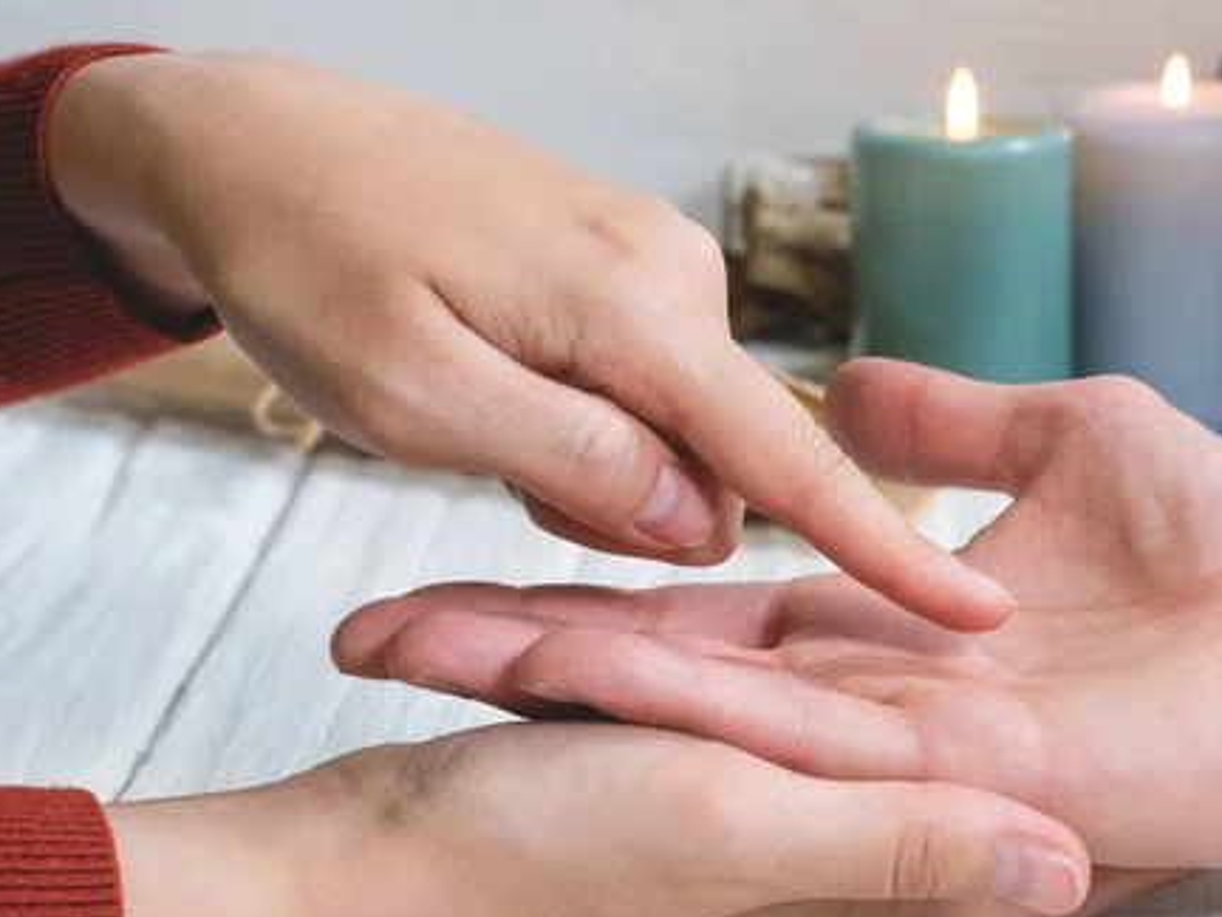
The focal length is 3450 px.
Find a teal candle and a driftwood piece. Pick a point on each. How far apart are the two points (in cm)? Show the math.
Teal candle: at (966, 247), depth ≈ 102.1 cm
Driftwood piece: at (790, 250), depth ≈ 108.7 cm
Gap in the image plane ≈ 5.2 cm
Depth gap = 108.7 - 102.1 = 6.6 cm
Straight-line distance = √(gap in the image plane² + depth gap²) = √(5.2² + 6.6²) = 8.4 cm
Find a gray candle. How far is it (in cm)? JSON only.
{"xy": [1192, 244], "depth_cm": 102.1}
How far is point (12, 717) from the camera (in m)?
0.855
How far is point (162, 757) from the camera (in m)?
0.835
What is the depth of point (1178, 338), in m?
1.028
